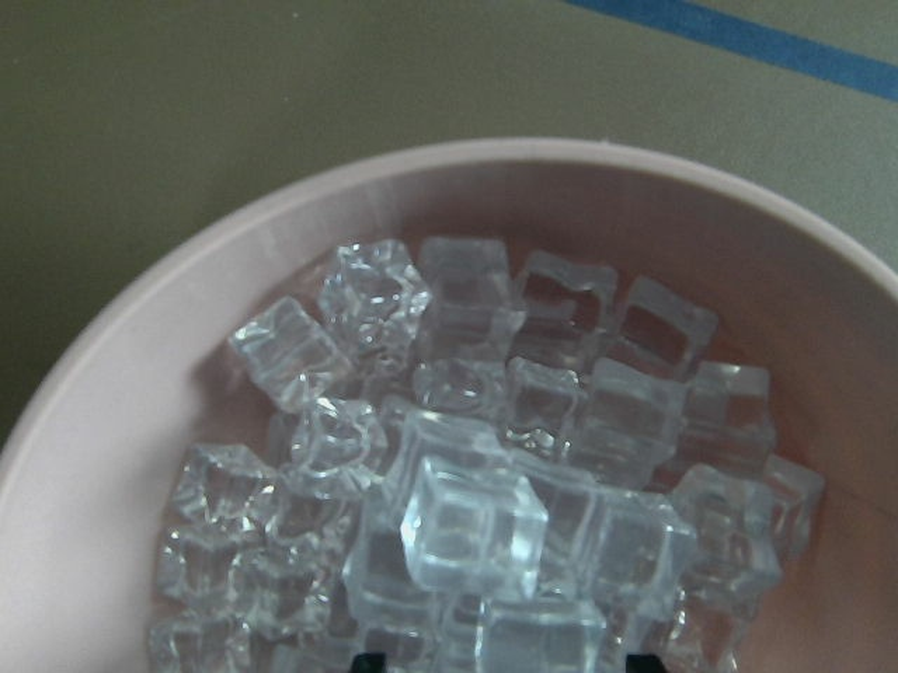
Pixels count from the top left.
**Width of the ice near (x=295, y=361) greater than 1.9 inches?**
no

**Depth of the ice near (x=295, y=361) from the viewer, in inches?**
6 inches

